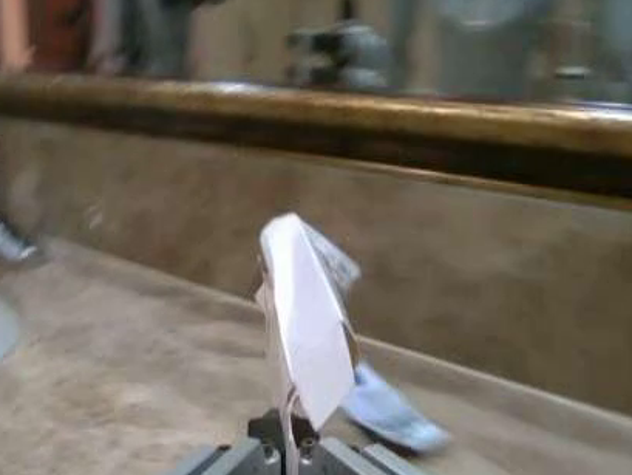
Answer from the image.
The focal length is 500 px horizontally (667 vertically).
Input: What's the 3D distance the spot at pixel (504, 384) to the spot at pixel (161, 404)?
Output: Roughly 29.5 centimetres.
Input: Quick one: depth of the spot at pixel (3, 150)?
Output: Roughly 70.0 centimetres.
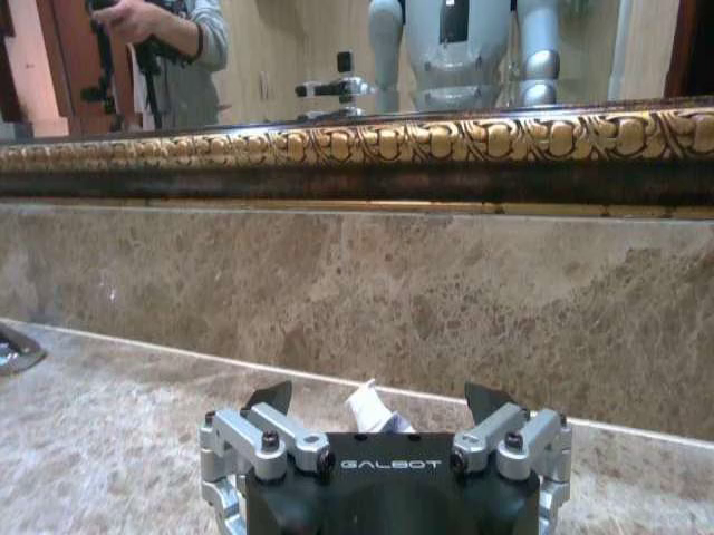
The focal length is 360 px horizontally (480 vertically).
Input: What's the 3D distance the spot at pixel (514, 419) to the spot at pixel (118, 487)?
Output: Roughly 27.0 centimetres.
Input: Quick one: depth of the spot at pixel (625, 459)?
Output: Roughly 25.4 centimetres.
